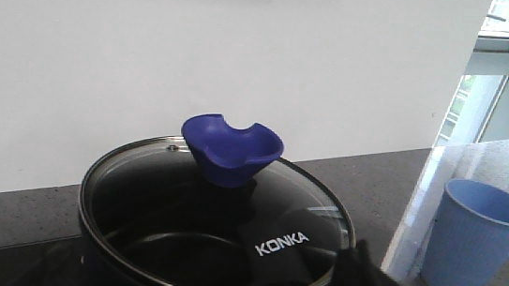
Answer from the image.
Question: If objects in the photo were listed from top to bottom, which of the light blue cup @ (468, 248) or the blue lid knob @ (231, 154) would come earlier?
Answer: the blue lid knob

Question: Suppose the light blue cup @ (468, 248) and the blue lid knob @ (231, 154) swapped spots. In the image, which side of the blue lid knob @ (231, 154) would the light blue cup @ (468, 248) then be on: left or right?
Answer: left

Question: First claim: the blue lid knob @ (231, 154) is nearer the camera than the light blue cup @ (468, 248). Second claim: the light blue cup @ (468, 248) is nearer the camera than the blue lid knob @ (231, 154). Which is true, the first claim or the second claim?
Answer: the first claim

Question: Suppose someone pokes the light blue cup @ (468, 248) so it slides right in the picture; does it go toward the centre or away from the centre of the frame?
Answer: away from the centre

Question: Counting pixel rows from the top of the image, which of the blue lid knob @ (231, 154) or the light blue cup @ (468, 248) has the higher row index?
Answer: the light blue cup

